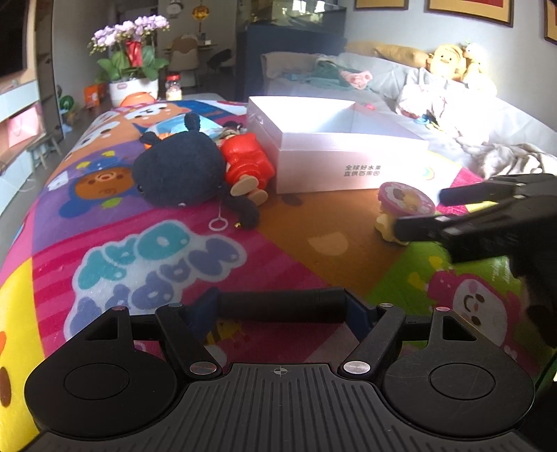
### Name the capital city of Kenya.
Nairobi.

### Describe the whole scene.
A table with a bright, multicoloured patterned surface stands in a room, holding a box, a dark rounded object with a red item beside it, and a cylinder near the front. Black mechanical parts show at the bottom and right edges. Potted flowers, soft toys and framed pictures can be seen in the background.

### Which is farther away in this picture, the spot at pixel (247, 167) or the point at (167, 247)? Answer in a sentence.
Comparing how far the spot at pixel (247, 167) and the point at (167, 247) are from the camera, the farther is the spot at pixel (247, 167).

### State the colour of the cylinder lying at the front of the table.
The cylinder is black.

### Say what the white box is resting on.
A table with a colourful patterned covering.

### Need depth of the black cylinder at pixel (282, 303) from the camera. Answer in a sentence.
The depth at the black cylinder at pixel (282, 303) is 5.3 in.

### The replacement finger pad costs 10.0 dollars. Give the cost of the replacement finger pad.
The replacement finger pad costs 10.0 dollars.

